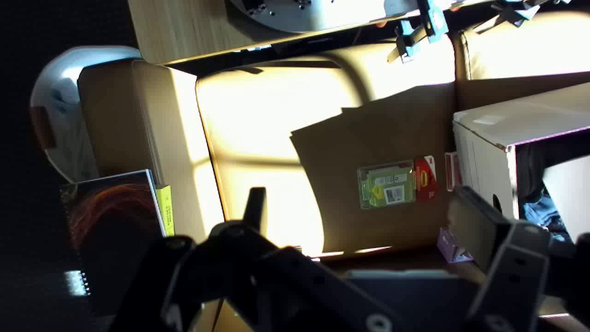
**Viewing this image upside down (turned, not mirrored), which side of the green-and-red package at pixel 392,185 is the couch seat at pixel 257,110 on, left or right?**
Right

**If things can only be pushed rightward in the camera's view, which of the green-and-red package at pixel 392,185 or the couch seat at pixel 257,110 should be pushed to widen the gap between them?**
The green-and-red package

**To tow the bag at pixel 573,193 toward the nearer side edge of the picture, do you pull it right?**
Yes

